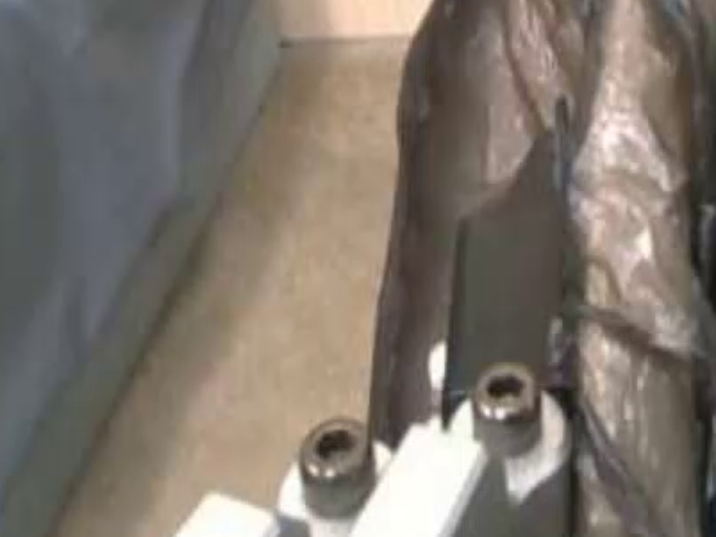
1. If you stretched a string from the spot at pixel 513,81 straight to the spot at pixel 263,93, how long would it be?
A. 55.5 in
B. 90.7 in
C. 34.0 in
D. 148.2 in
C.
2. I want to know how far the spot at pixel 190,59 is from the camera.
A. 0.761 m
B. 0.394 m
A.
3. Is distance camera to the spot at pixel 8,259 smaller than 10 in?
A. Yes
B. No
B.
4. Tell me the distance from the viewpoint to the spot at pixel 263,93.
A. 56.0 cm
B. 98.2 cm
B.
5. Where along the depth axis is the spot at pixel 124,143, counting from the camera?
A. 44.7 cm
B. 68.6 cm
B.
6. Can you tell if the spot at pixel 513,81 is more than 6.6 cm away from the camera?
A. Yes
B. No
A.
